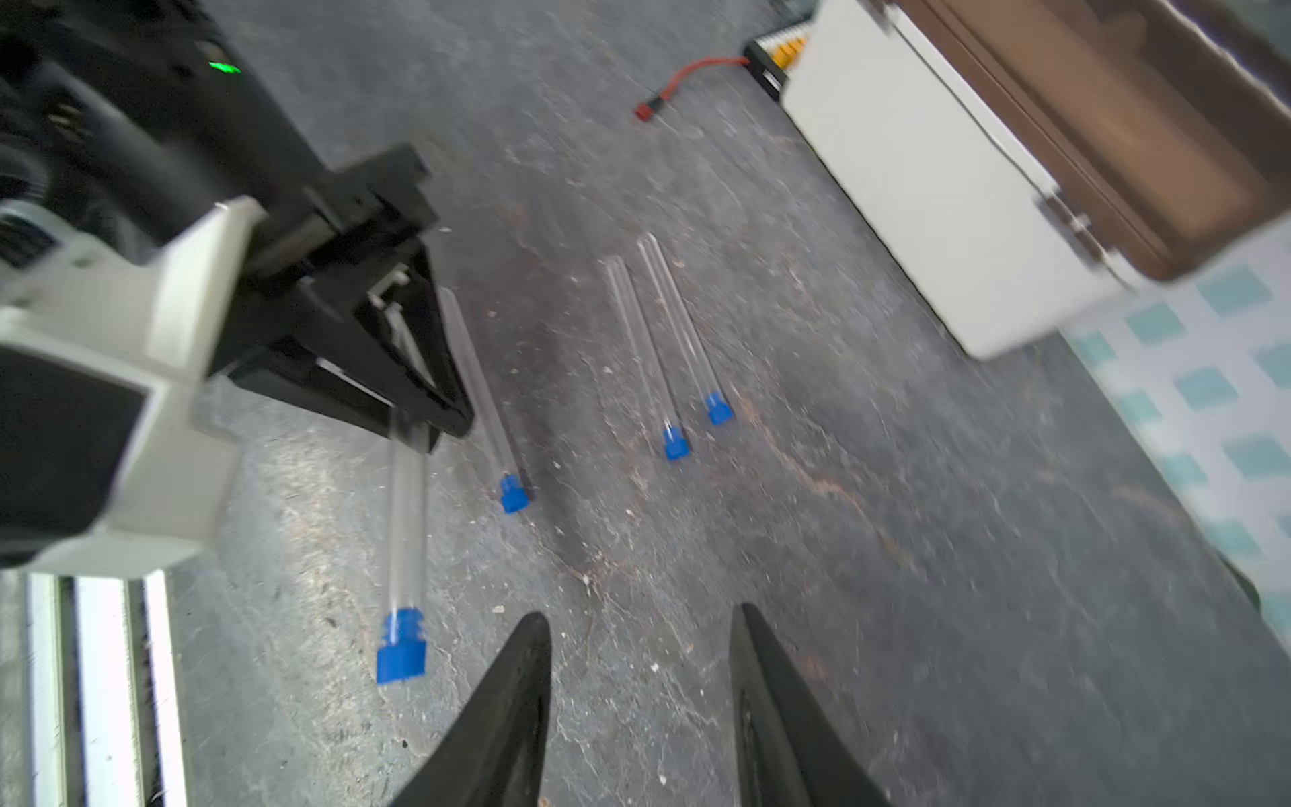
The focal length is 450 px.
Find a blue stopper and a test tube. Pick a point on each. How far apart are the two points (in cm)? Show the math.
Blue stopper: at (401, 657), depth: about 14.7 cm
Test tube: at (620, 281), depth: about 36.7 cm
Gap across the image: about 17.6 cm
Depth gap = 36.7 - 14.7 = 22.0 cm
Total distance = sqrt(gap across the image^2 + depth gap^2) = sqrt(17.6^2 + 22.0^2) = 28.2 cm
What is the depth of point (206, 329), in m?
0.112
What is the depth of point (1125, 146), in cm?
27.6
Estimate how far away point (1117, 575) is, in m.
0.360
